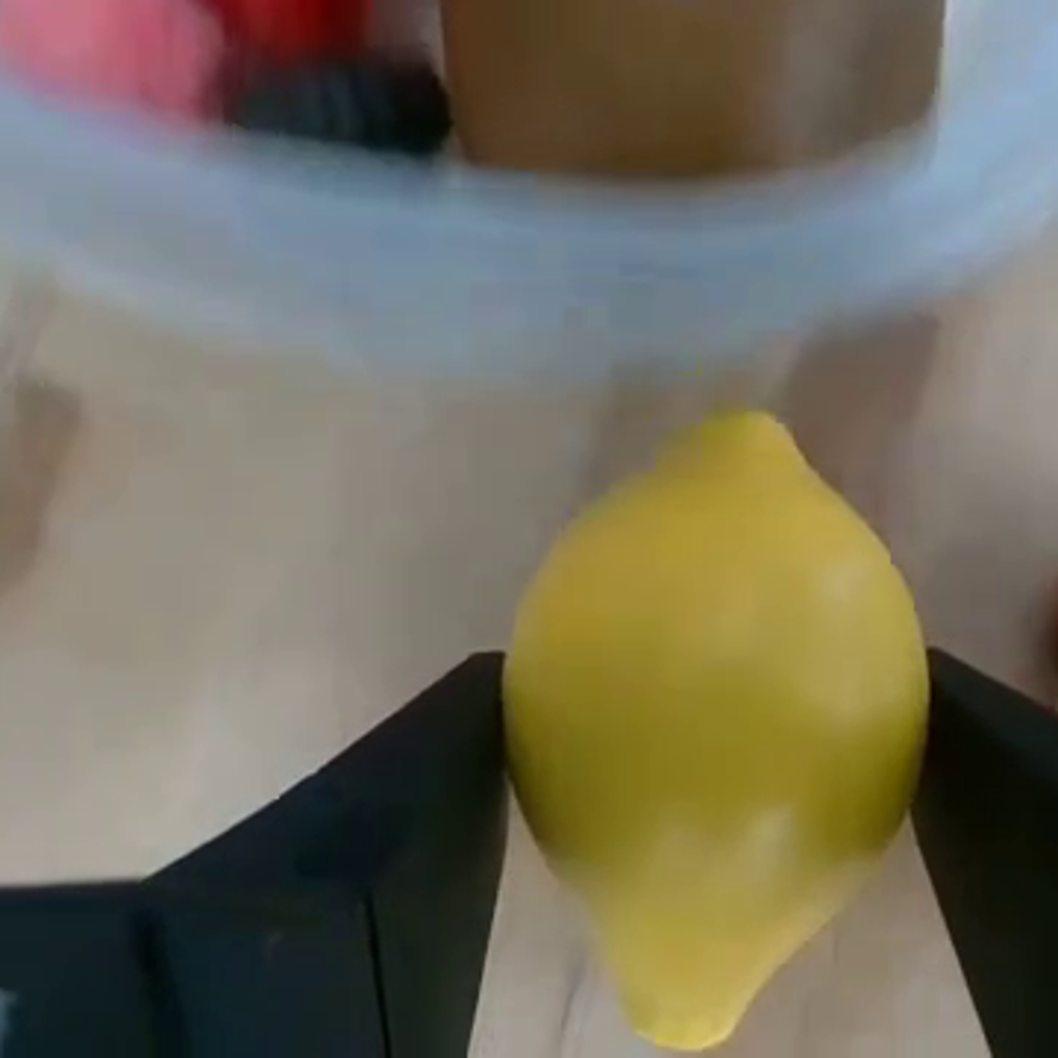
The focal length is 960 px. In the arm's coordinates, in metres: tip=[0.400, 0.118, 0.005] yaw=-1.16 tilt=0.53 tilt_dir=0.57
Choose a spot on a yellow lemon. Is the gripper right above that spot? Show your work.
Yellow lemon: pixel (715, 706)
Where the gripper would land: (718, 697)
Offset right in the picture ≈ 0.000 m
Offset up in the picture ≈ -0.001 m
Picture right, in the arm's axes = (cos(yaw), sin(yaw)) = (cos(-1.16), sin(-1.16)) = (0.399, -0.917)
Picture up, in the arm's axes = (-sin(yaw), cos(yaw)) = (0.917, 0.399)
Move = offset right * picture right + offset up * picture up = 0.000 * (0.399, -0.917) + (-0.001) * (0.917, 0.399) = (-0.001, 0.000) m
Target = tip + move = (0.400, 0.118) + (-0.001, 0.000) = (0.399, 0.118) m
Distance to move = sqrt((-0.001)^2 + 0.000^2) = 0.001 m
Lined up (within 0.02 m)? 0.001 < 0.02, so yes
